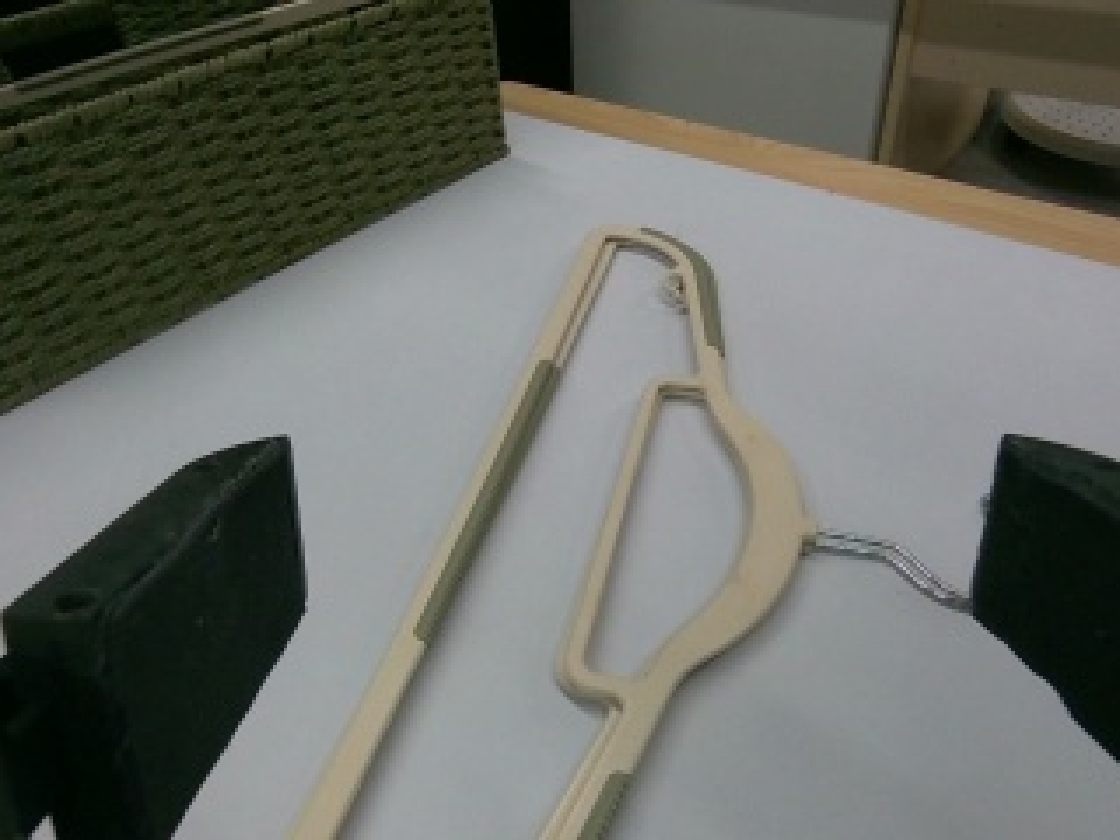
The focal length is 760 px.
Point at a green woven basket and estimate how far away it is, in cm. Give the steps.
Position in the image: (33, 246)
Endpoints: (137, 81), (223, 296)
Span in the image = sqrt((223 - 137)**2 + (296 - 81)**2) = 232 px
True span ~ 11.6 cm
Distance = focal length * true span / span in the image = 760 * 11.6 / 232 = 38.0 cm
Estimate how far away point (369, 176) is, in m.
0.477
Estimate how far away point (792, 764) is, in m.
0.219
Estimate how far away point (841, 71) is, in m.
1.445
